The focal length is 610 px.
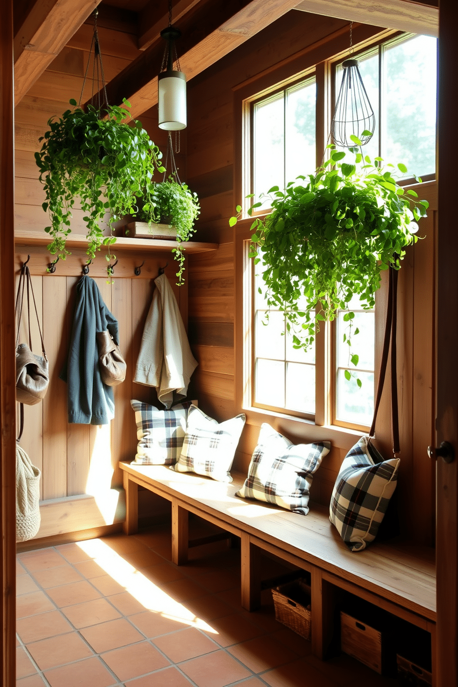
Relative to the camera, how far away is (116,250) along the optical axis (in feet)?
13.3

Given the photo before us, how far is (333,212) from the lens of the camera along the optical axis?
222cm

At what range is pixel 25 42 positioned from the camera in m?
2.14

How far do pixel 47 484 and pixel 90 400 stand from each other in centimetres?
61

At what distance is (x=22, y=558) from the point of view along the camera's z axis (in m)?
3.65

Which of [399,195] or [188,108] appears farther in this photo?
[188,108]

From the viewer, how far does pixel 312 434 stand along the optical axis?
3.24 metres

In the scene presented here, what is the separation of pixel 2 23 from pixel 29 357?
237 cm

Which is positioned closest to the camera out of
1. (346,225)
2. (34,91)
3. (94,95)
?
(346,225)

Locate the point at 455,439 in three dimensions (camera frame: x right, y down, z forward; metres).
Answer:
(0.51, 0.22, 1.38)

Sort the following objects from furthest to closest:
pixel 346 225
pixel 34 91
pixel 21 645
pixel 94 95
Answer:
pixel 34 91
pixel 94 95
pixel 21 645
pixel 346 225

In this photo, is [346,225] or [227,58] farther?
[227,58]

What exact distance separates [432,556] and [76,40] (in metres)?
3.58

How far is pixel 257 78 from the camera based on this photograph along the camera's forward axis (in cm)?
354

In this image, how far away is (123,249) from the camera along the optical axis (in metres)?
4.06

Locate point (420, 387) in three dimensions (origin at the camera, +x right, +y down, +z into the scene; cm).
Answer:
(82, 19, 260)

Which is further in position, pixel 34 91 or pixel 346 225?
pixel 34 91

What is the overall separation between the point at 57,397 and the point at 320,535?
198cm

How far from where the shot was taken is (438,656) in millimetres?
1442

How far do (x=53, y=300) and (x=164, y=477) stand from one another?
4.30 ft

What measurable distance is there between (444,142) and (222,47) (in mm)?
1281

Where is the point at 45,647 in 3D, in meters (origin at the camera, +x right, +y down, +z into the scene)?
(-0.81, 1.34, 2.67)

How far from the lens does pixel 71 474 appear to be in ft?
13.0
